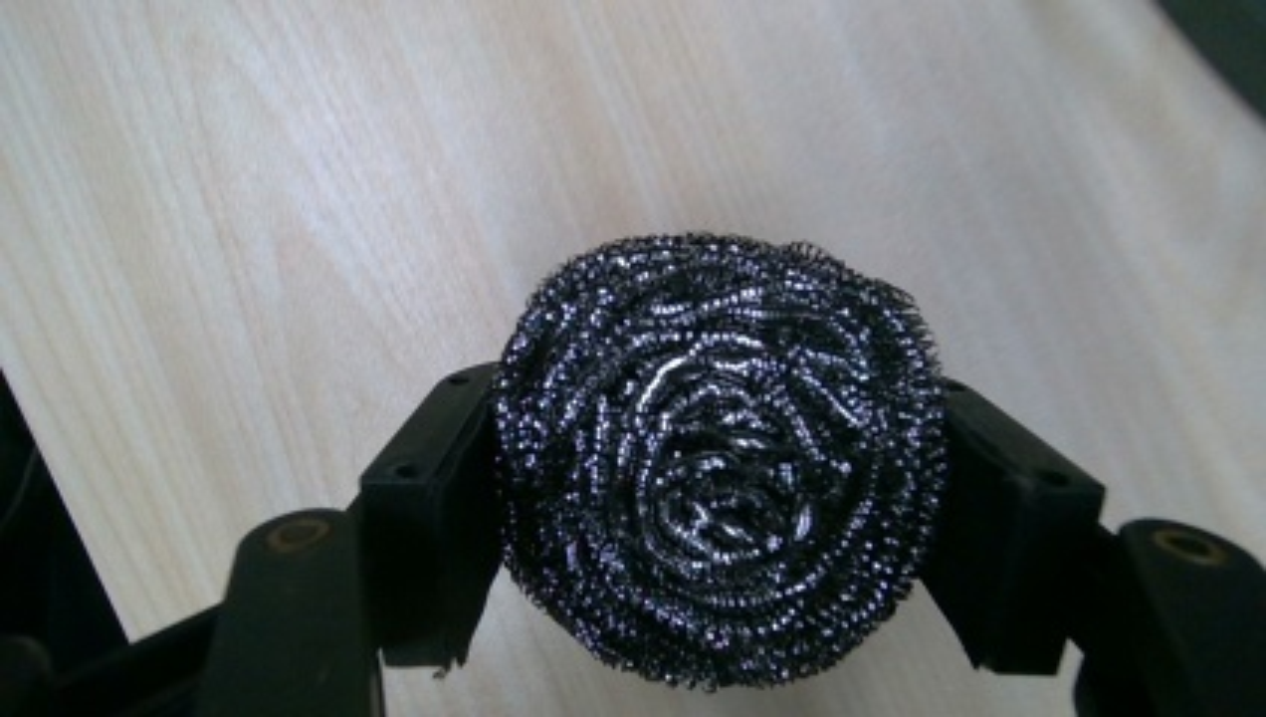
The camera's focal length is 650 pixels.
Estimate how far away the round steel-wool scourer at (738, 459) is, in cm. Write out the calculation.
Physical span ≈ 5.0 cm
Endpoints: (500, 471), (944, 450)
Span in the image = sqrt((944 - 500)^2 + (471 - 450)^2) = 444 px
Distance = focal length * physical span / span in the image = 650 * 5.0 / 444 = 7.3 cm
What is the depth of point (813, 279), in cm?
6.9
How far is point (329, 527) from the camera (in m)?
0.07
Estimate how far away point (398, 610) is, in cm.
6.9
